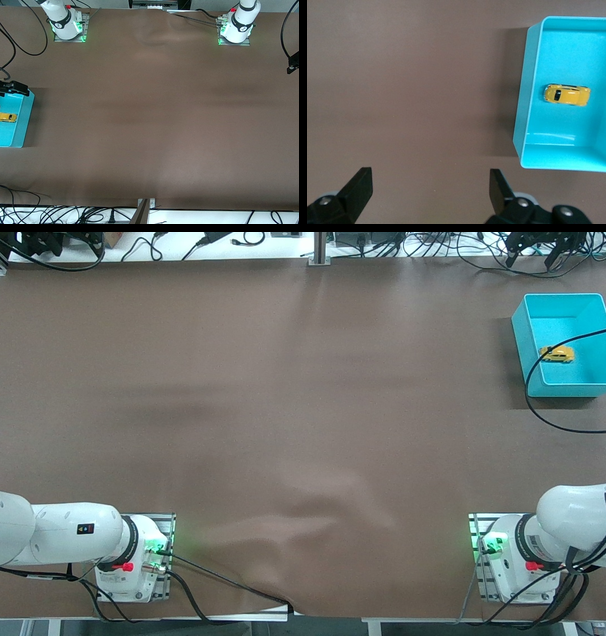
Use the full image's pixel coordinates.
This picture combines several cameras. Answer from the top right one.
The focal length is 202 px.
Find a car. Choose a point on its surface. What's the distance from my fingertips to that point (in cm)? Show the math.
Where the fingertips would meet: at (432, 173), depth ≈ 16.4 cm
Car: at (567, 95), depth ≈ 46.8 cm
Ahead = object depth - fingertip depth = 46.8 - 16.4 = 30.4 cm
Right of the fingertips ≈ 29.6 cm
Down from the fingertips ≈ -7.2 cm
Total distance = sqrt(ahead^2 + right^2 + down^2) = sqrt(30.4^2 + 29.6^2 + (-7.2)^2) = 43.0 cm
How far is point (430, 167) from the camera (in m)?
0.574
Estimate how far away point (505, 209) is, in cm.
10.1
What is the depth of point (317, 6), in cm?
47.2
